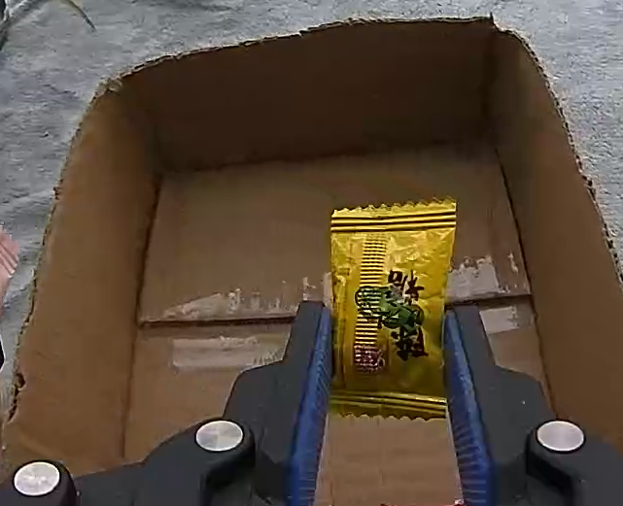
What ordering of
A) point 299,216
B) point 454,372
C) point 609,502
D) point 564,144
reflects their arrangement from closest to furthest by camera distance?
point 609,502 → point 454,372 → point 564,144 → point 299,216

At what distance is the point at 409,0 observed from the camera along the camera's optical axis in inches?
12.62

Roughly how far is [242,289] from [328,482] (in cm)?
8.2

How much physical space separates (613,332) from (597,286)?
16 millimetres

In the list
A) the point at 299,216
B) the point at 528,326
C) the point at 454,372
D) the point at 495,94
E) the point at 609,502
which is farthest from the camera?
the point at 299,216

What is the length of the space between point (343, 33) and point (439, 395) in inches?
5.91

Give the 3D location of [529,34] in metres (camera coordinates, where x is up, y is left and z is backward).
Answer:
(0.115, -0.115, -0.288)

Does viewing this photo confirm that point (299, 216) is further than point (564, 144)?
Yes

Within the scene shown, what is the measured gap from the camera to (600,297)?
0.15m

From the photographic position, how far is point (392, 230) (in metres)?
0.13

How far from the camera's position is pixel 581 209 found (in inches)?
6.44

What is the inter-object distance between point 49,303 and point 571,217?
0.17 meters

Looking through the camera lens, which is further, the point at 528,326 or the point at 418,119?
the point at 418,119

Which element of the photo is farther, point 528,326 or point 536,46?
point 536,46

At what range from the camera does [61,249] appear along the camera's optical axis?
194 mm

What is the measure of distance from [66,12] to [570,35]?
341 mm

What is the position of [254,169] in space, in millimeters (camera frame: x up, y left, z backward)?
(37, 26, -264)

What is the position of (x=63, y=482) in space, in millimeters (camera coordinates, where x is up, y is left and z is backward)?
(-32, 34, -73)

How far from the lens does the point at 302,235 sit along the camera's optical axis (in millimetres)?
242

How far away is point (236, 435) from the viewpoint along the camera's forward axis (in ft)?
0.27

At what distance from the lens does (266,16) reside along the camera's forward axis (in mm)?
334

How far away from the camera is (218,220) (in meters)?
0.25

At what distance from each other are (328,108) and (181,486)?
0.635ft
